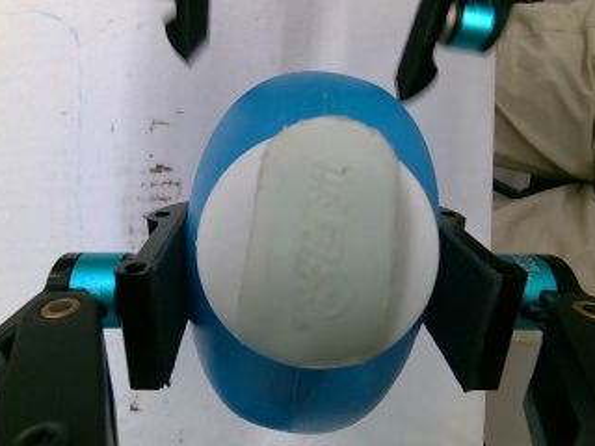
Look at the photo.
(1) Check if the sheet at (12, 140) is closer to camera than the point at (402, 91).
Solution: No.
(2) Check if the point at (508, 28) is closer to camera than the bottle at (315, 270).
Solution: No.
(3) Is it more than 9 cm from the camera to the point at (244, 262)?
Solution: No.
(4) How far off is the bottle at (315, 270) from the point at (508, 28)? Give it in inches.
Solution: Straight line: 17.9 in.
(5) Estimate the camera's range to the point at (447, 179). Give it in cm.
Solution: Looks like 29.6 cm.
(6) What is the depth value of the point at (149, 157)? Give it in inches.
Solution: About 11.4 in from the camera.
